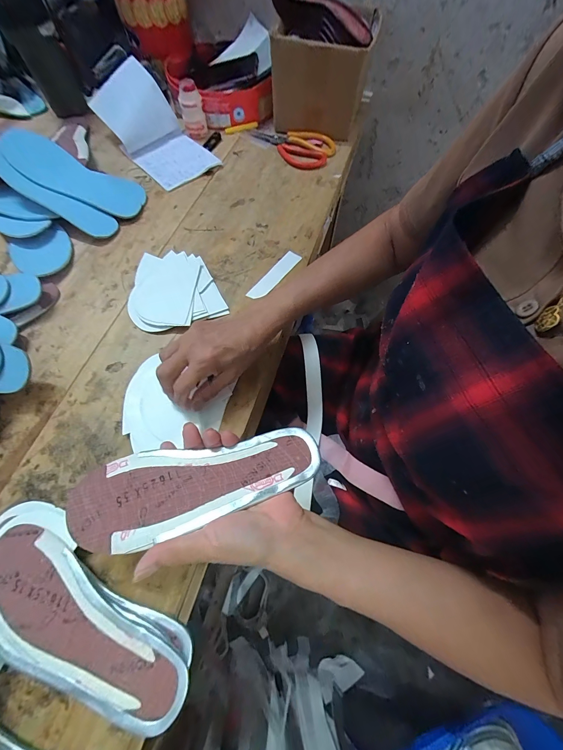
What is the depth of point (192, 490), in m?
0.265
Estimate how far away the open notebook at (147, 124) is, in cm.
57.9
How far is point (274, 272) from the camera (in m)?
0.469
